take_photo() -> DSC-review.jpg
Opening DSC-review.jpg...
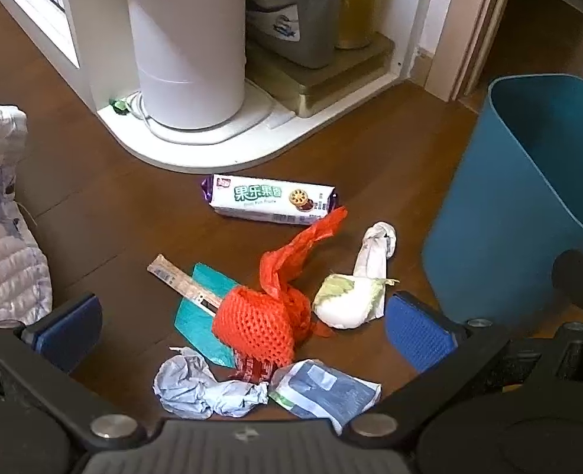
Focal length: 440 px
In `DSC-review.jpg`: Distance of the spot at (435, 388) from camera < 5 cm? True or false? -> False
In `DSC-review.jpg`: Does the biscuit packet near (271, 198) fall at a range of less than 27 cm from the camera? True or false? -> False
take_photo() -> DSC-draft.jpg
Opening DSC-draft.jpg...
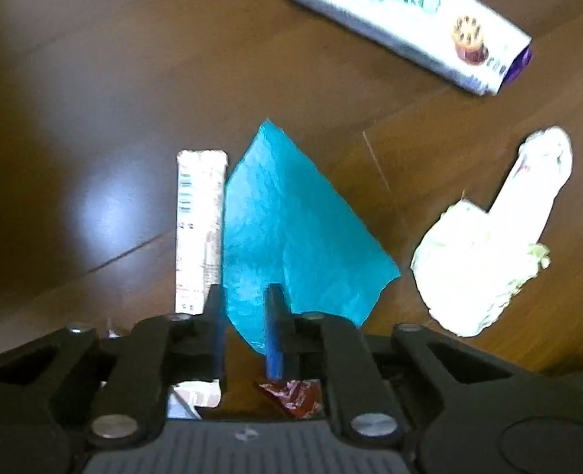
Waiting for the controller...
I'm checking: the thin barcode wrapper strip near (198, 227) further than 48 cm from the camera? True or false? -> False
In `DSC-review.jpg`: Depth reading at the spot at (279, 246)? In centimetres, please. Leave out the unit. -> 61.9
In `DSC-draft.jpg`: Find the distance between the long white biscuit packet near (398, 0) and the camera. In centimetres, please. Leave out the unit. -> 22.4
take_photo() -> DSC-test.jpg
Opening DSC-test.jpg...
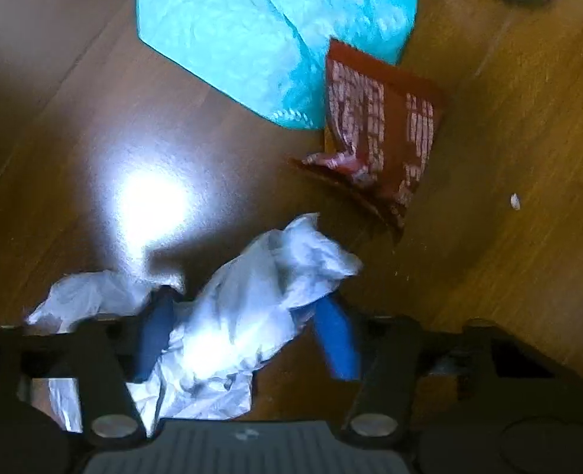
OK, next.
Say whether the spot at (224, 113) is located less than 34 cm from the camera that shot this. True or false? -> True
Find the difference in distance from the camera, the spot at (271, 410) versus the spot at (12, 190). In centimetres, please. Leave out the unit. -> 3.3
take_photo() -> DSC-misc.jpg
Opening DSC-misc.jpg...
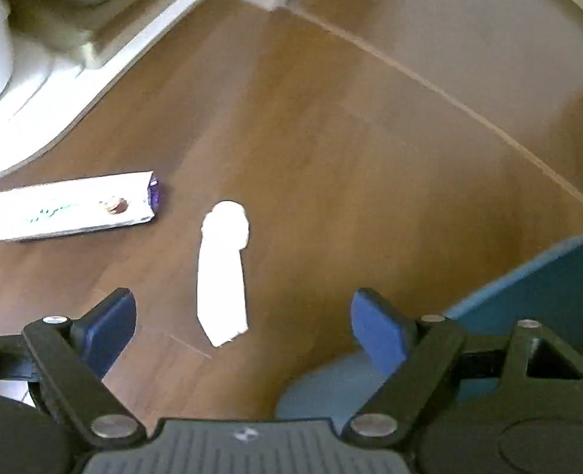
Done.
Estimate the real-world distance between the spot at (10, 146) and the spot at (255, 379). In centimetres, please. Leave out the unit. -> 38.0
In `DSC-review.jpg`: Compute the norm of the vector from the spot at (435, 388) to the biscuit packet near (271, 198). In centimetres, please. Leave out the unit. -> 53.7
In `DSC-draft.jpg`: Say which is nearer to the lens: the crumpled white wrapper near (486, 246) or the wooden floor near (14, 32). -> wooden floor
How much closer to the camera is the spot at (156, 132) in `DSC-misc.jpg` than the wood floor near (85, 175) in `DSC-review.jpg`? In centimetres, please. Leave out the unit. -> 15.1
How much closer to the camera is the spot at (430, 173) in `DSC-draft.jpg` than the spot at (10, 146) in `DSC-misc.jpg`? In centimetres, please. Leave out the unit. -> 13.6
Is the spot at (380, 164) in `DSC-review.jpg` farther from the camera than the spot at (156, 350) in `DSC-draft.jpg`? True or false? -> True
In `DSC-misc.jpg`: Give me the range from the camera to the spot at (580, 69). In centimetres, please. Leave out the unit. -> 94.7
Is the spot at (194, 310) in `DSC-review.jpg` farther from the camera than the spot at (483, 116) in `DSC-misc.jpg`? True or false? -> False
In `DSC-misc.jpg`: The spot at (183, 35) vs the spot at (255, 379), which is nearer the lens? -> spot at (255, 379)
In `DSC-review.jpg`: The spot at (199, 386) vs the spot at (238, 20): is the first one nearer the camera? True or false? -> True
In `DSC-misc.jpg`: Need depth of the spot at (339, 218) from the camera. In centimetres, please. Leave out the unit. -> 54.1
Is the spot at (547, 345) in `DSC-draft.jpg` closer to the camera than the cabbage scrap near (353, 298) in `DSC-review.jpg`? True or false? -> True
